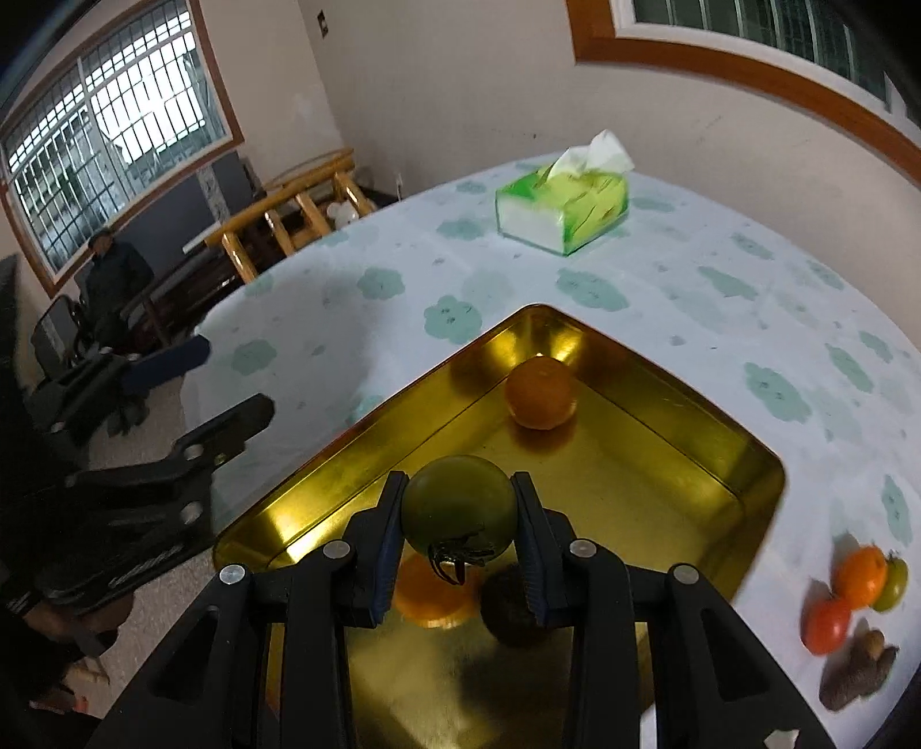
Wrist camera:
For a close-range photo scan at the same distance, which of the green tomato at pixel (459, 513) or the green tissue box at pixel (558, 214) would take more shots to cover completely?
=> the green tissue box
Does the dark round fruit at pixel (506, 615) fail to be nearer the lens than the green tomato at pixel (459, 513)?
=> yes
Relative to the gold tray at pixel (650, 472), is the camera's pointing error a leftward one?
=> yes
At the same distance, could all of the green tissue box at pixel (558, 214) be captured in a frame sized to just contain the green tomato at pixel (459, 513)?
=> no
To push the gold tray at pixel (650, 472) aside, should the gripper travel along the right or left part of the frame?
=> right
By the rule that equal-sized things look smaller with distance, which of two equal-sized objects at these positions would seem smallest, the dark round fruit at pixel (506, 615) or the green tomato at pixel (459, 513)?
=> the dark round fruit
